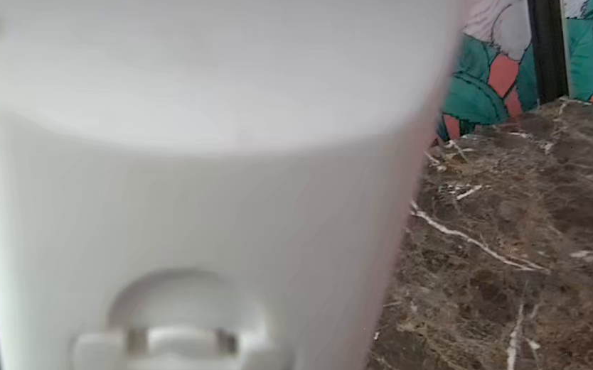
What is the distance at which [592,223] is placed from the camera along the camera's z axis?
0.613m

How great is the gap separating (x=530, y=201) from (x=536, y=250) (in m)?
0.087

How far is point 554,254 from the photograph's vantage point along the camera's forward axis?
58.6 cm

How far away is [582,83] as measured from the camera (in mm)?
873

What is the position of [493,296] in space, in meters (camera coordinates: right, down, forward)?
(0.179, 0.096, 0.550)

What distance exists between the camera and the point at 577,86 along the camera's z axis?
0.882 meters

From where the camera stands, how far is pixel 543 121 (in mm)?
817

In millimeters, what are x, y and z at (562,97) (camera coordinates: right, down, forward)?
(390, -135, 864)

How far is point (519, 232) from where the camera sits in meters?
0.623

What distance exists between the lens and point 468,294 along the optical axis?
55.7 cm

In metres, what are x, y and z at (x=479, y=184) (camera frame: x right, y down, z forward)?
(0.225, -0.007, 0.717)

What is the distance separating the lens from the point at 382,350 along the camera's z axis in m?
0.519

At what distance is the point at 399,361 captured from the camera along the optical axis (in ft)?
1.647
